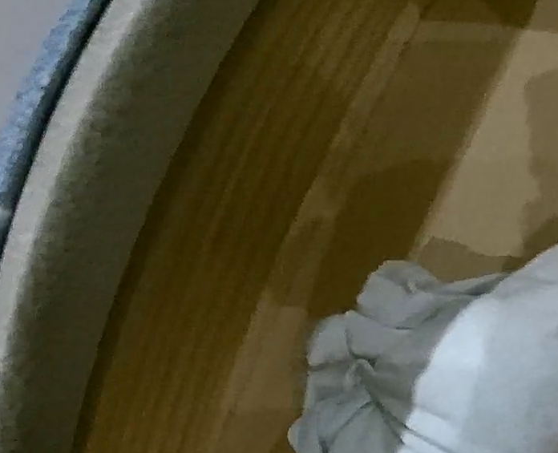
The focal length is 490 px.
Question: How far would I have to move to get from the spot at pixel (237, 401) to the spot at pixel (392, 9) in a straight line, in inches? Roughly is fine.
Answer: 8 in

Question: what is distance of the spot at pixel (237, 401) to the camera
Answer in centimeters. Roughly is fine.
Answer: 21 cm

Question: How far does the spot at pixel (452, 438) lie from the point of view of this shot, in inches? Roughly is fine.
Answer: 4 in

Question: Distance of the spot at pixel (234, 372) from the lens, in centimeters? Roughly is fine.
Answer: 22 cm

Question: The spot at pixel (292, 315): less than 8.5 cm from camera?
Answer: no

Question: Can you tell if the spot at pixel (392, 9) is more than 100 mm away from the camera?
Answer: yes

